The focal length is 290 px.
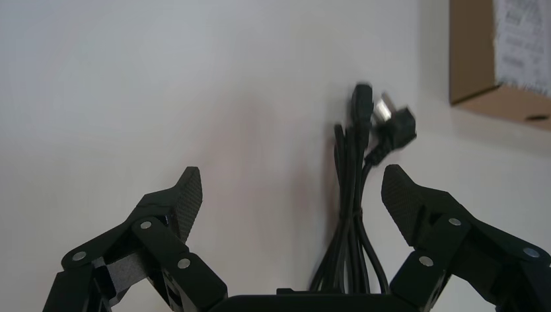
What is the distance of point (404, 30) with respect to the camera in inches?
12.08

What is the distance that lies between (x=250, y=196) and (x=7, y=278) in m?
0.156

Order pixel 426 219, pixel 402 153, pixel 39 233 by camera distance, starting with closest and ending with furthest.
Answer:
pixel 426 219, pixel 39 233, pixel 402 153

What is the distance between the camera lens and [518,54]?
0.289 m

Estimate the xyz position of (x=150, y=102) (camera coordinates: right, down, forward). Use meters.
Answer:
(-0.093, -0.039, 0.214)

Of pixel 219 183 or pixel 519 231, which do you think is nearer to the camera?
pixel 219 183

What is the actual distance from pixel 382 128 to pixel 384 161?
3.4 cm

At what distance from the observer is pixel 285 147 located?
24.0 cm

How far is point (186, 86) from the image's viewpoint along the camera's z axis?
0.224 meters

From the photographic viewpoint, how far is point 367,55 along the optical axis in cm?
28.5

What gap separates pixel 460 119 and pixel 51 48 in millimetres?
373

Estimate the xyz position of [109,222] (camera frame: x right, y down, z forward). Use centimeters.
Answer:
(-11.2, 4.5, 19.3)

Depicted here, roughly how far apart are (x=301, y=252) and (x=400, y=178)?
12.6 cm

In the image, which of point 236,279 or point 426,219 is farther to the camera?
point 236,279

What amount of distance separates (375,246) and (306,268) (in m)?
0.067

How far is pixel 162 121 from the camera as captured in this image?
214 mm

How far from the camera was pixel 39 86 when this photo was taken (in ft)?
0.635

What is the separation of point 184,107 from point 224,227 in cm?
9.6

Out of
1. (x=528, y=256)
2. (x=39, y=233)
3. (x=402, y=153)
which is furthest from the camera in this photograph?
(x=402, y=153)

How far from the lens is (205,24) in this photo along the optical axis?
0.779 ft

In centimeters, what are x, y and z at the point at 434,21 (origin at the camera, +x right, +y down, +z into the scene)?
(18.0, -15.2, 32.5)

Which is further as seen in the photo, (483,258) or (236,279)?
(236,279)

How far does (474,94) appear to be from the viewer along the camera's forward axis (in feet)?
0.938
